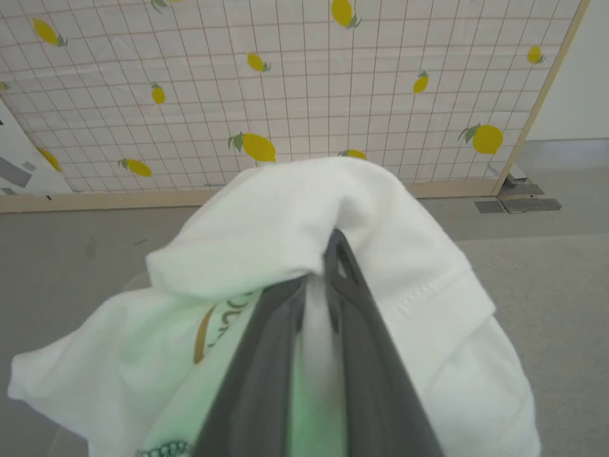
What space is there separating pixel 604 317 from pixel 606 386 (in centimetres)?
7.3

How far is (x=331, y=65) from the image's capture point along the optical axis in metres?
0.655

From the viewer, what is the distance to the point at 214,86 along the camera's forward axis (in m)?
0.686

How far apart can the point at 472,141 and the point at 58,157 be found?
3.630 ft

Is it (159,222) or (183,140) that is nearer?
(183,140)

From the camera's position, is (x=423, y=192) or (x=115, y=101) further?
(x=423, y=192)

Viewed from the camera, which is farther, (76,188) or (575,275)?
(76,188)

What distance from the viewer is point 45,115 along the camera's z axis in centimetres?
73.0

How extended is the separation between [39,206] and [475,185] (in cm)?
134.7

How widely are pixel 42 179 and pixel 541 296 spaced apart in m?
1.173

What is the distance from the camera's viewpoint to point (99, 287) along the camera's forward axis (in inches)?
31.75

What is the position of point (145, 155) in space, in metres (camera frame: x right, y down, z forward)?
(-0.426, -0.197, 0.824)

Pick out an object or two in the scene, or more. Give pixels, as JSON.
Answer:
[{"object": "hem", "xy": [428, 294]}]

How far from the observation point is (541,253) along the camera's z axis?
366mm

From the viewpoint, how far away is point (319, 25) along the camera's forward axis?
59.7 centimetres

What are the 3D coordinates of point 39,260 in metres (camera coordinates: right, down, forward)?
(-0.769, 0.093, 0.881)

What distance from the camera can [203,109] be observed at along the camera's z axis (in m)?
0.729

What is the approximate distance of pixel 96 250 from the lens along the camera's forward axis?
890 millimetres
